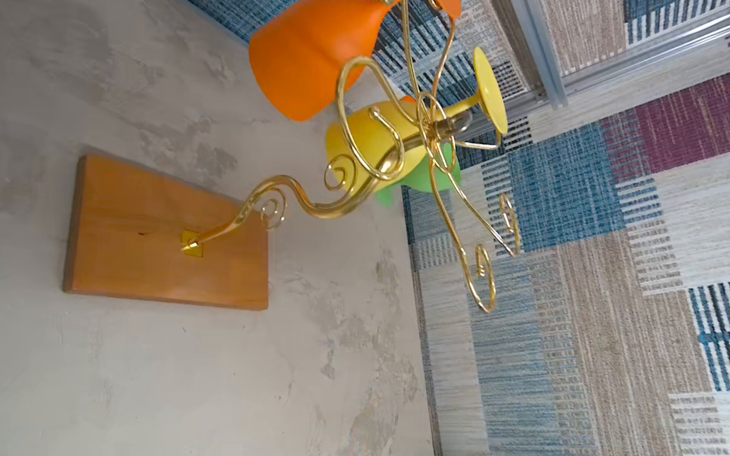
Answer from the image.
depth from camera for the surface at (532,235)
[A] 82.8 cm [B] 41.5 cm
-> A
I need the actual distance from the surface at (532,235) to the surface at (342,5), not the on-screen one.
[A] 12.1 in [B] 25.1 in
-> B
